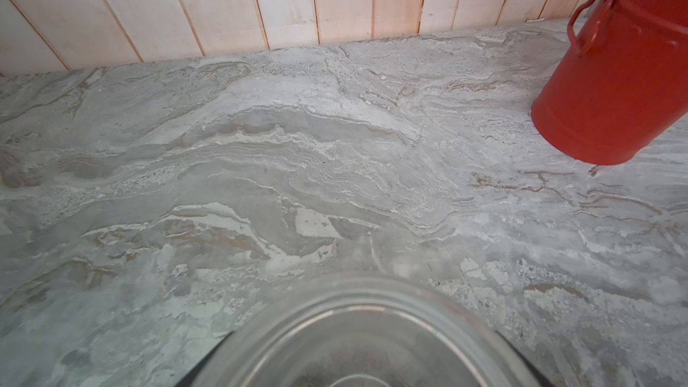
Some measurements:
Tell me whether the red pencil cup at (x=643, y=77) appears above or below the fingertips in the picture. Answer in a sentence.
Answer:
The red pencil cup at (x=643, y=77) appears above the fingertips in the picture.
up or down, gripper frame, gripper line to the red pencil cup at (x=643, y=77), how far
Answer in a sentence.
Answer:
In the gripper frame, the vertical correction needed to align with the red pencil cup at (x=643, y=77) is 75mm up.
